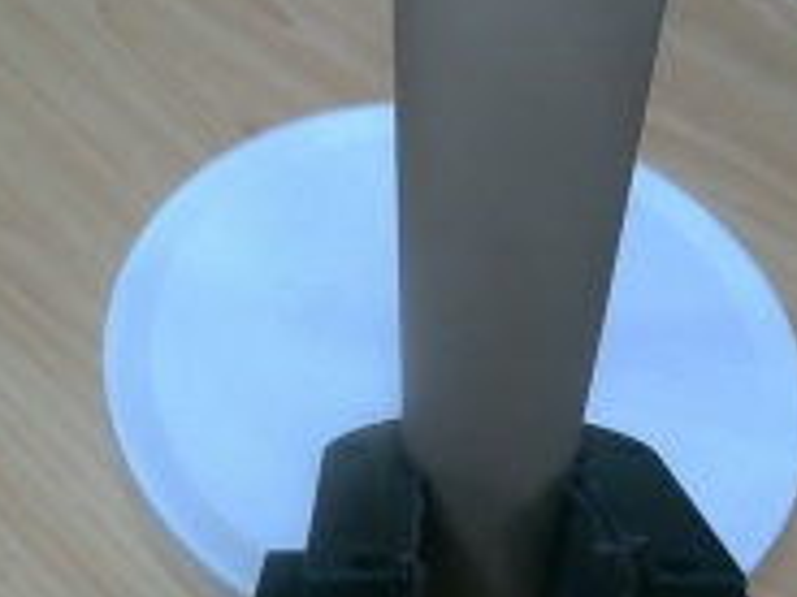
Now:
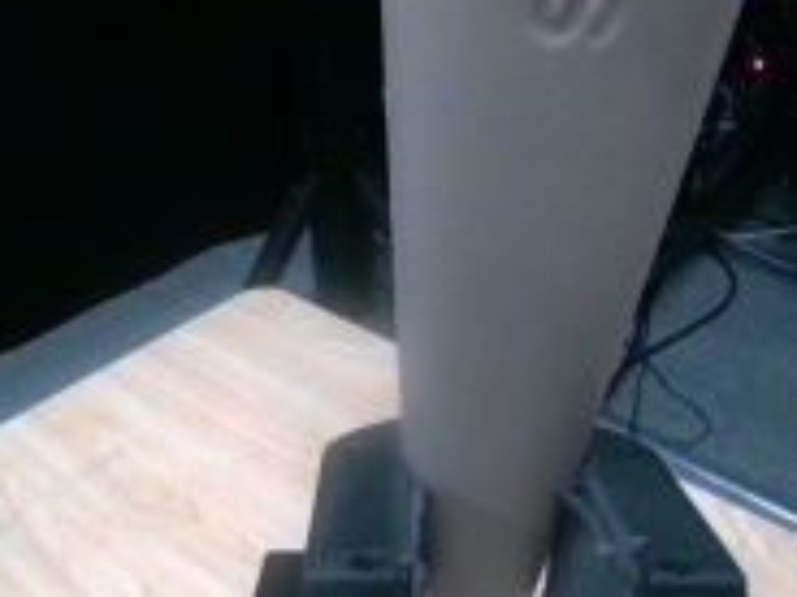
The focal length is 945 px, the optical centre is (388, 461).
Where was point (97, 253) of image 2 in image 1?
out of view
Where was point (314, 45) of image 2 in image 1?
out of view
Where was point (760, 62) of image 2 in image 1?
out of view
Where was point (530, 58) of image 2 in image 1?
out of view
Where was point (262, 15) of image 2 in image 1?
out of view
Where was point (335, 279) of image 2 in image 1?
out of view
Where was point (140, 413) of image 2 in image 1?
out of view
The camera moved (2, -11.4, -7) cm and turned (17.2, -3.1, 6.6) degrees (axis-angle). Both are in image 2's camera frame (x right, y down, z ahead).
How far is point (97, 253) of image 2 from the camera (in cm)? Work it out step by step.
Same point in image 1: out of view, so can't triangulate
Estimated depth ≈ 149.8 cm
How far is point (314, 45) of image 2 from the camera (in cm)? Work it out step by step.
Same point in image 1: out of view, so can't triangulate
Estimated depth ≈ 138.1 cm
